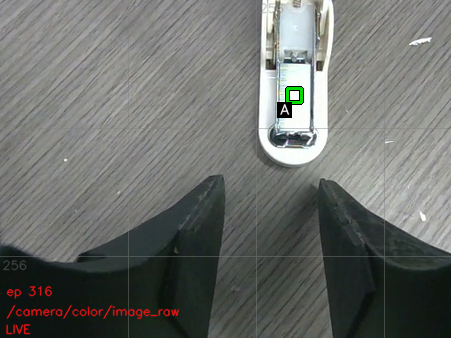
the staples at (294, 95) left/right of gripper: right
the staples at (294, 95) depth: 5.9 in
